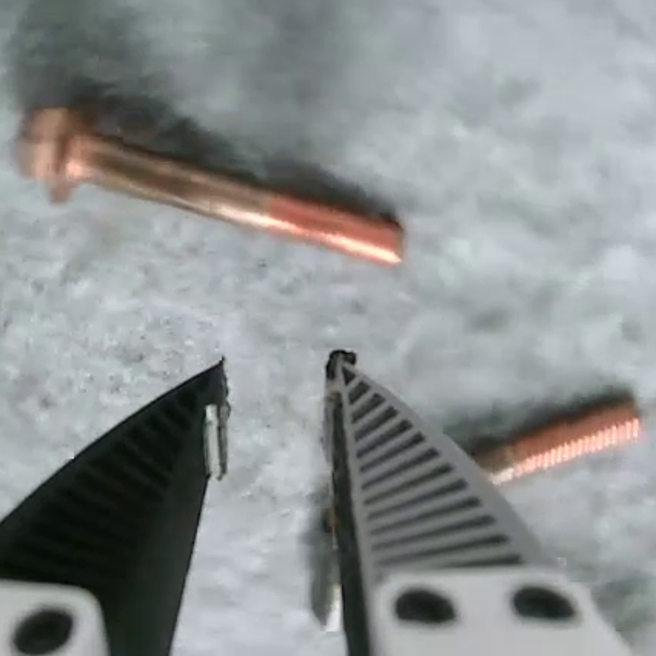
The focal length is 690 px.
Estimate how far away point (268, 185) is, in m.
0.141
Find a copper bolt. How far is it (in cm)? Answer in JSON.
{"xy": [63, 154], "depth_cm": 13.6}
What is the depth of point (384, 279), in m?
0.150
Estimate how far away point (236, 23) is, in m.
0.126
